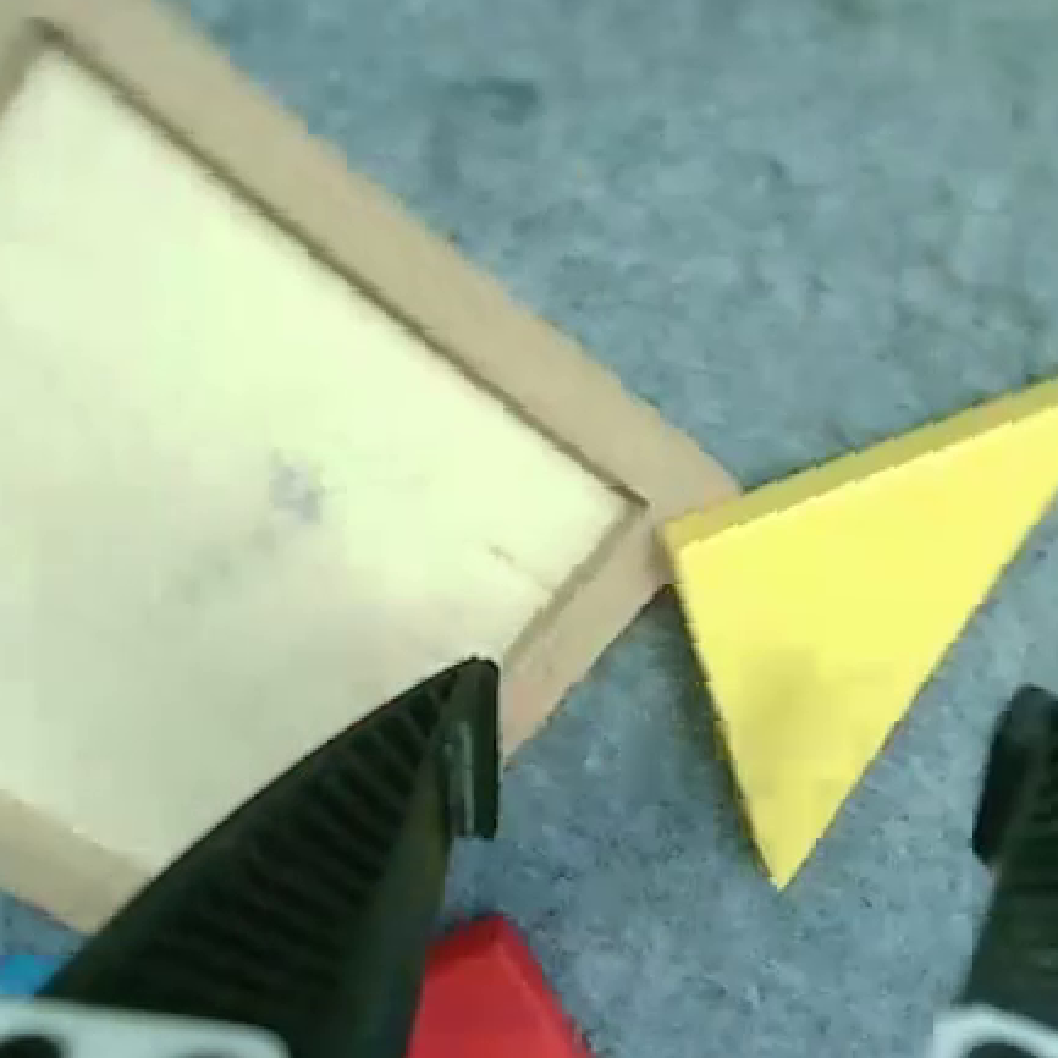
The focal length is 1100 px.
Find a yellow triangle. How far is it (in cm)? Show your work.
Location: (831, 582)
Edge pixels: (757, 492), (957, 631)
Size in pixels = √((957 - 757)² + (631 - 492)²) = 244 px
True size ≈ 3.6 cm
Depth = focal length · true size / size in pixels = 1100 · 3.6 / 244 = 16.2 cm
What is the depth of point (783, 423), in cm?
16.1
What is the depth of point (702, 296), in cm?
15.6
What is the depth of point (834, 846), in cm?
18.3
